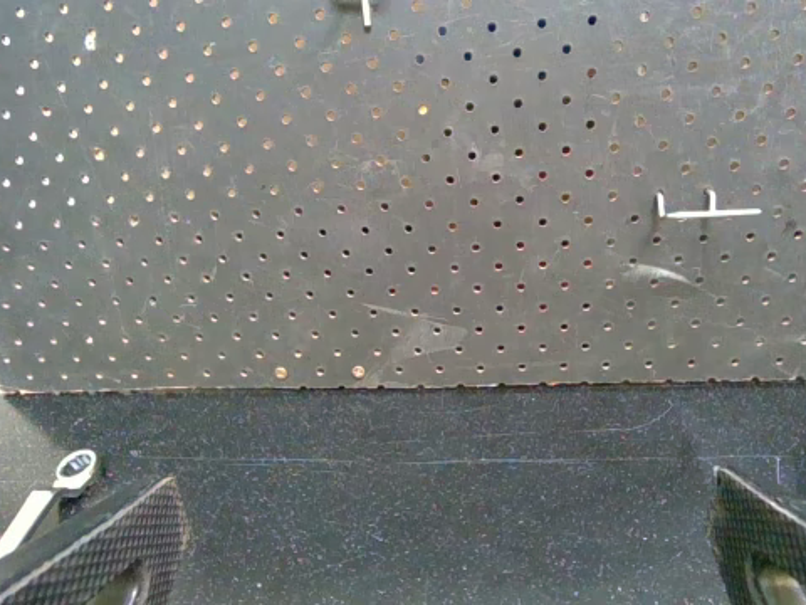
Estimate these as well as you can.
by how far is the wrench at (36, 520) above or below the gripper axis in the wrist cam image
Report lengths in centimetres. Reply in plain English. In the tool frame, the up-or-down offset from the tool line to the wrench at (36, 520) is 14.7cm down.
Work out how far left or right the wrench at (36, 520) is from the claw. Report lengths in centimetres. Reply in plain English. The lateral move that lines the hand up with the wrench at (36, 520) is 21.1cm to the left.
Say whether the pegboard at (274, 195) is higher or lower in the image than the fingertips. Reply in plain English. The pegboard at (274, 195) is higher in the image.
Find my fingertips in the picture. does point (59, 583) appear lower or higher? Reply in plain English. In the picture, point (59, 583) appears lower than the fingertips.
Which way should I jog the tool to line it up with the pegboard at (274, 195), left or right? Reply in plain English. The pegboard at (274, 195) lies to the gripper's left.
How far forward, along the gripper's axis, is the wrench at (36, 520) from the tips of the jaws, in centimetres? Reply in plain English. In the pointing direction, the distance still to close between the jaws and the wrench at (36, 520) is 11.3cm.
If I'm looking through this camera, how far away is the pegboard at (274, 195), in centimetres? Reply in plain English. The depth of the pegboard at (274, 195) is 32.2cm.
